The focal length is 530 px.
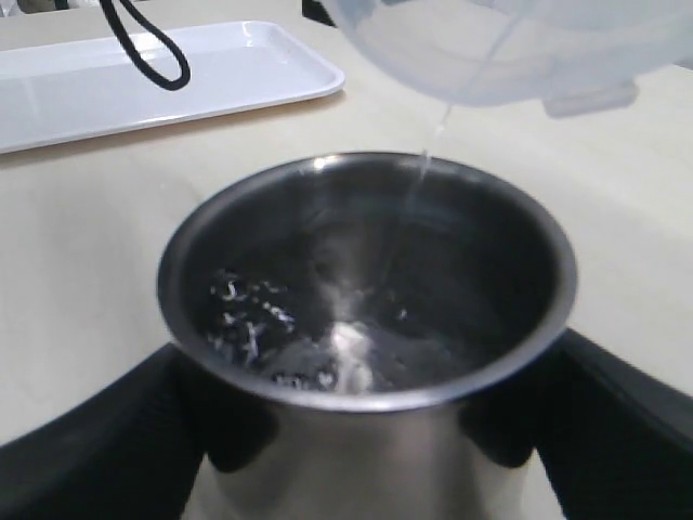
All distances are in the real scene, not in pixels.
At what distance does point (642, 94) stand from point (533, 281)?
340 mm

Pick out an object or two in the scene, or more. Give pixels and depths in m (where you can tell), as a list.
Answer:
- tray [162,75]
- cup [324,470]: 0.081 m
- thin trickle [416,191]: 0.136 m

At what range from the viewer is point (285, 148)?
0.315 metres

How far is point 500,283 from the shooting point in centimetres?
12.5

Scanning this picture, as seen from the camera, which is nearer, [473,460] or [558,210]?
[473,460]

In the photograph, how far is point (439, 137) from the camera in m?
0.328

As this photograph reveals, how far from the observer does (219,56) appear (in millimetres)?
458

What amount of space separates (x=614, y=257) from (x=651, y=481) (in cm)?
16.9

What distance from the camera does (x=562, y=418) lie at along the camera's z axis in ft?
0.329

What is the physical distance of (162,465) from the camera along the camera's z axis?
9.6 cm

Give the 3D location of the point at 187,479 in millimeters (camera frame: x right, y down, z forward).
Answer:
(-31, 48, 107)

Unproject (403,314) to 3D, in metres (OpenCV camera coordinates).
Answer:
(0.016, 0.021, 0.145)

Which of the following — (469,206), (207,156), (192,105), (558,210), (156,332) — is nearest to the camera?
(469,206)

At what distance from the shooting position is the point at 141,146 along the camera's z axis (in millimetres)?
317

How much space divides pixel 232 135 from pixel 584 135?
0.706 feet

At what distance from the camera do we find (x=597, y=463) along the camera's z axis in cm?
9.0

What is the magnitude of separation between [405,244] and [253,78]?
31.4 centimetres

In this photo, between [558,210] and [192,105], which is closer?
[558,210]
